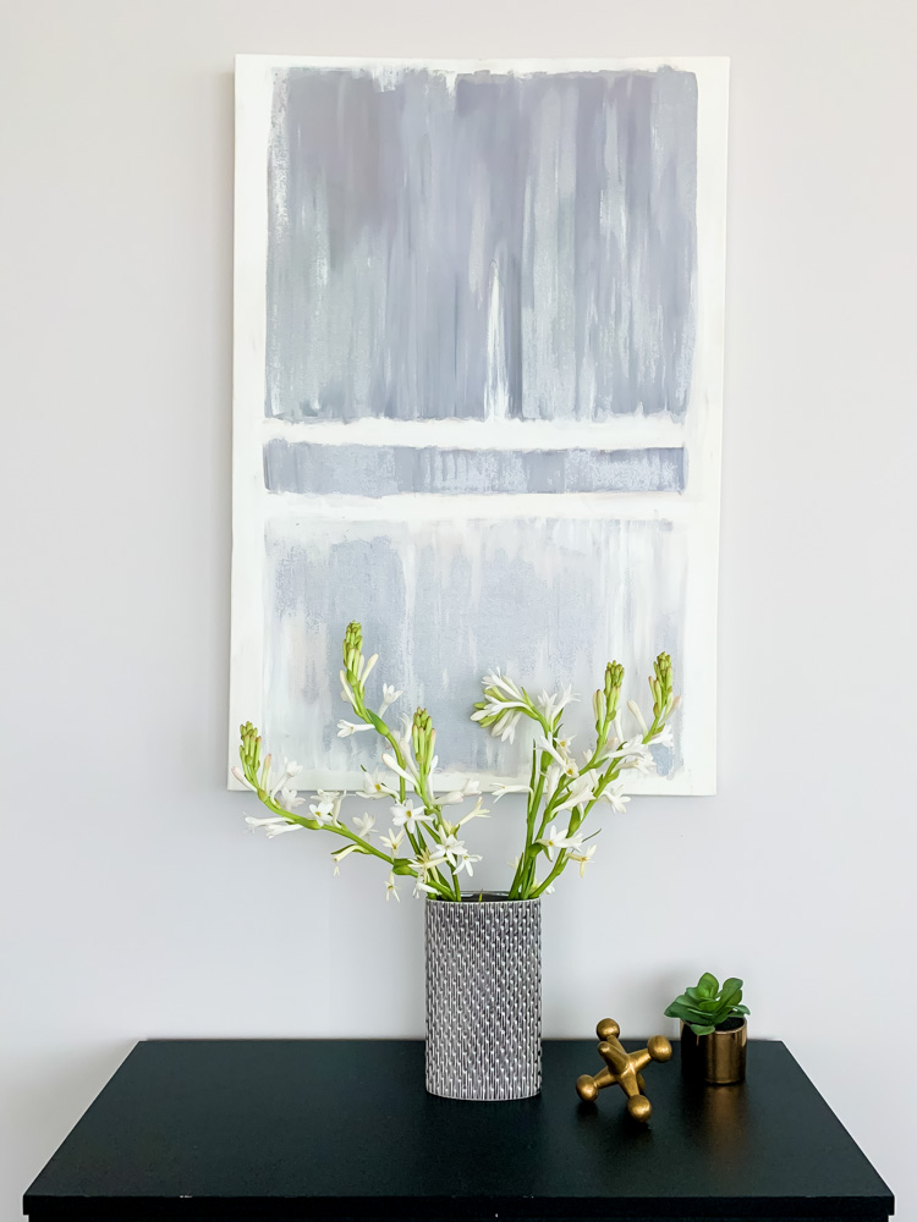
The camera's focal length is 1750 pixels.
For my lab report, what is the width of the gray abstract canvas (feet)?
2.0 ft

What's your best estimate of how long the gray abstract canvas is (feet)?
2.9 ft

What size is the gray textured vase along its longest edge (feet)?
0.8 ft

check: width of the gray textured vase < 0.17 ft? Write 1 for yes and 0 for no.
0

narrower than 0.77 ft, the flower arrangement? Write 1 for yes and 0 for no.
0

